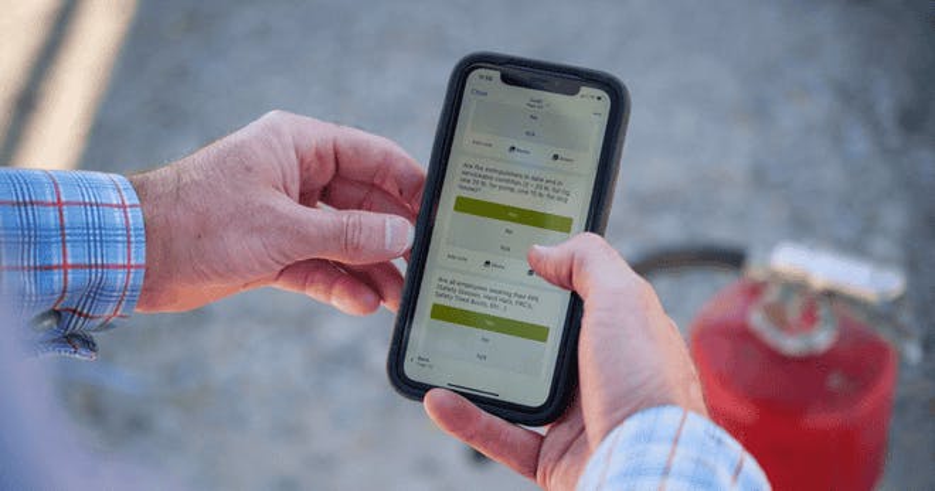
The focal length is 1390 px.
So how far away from us is the black phone case in this picture?
About 0.605 m.

The smartphone — depth?
It's about 0.603 m away.

what depth is the spot at pixel (523, 279) at
Roughly 0.599 m.

